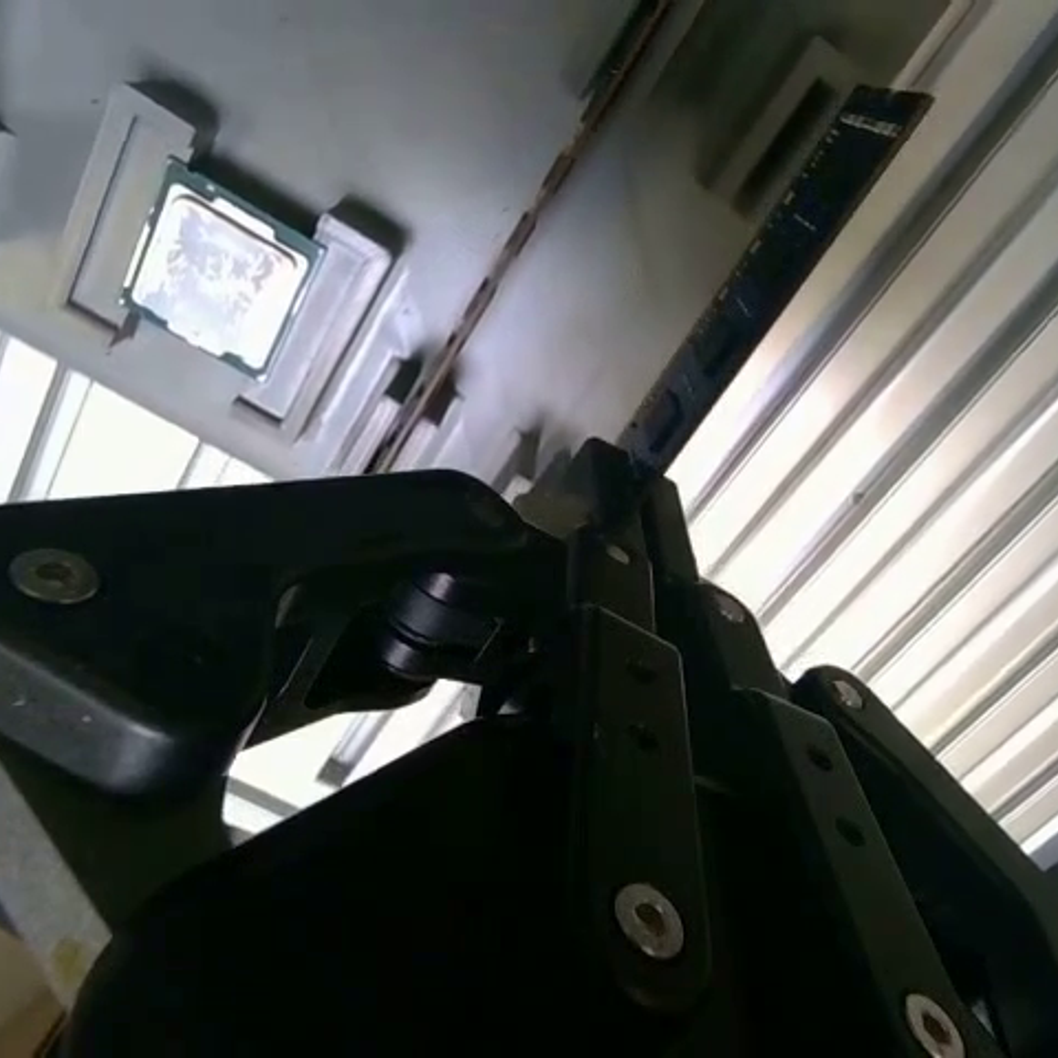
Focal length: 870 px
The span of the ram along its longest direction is 3 inches.
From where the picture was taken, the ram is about 6 inches away.
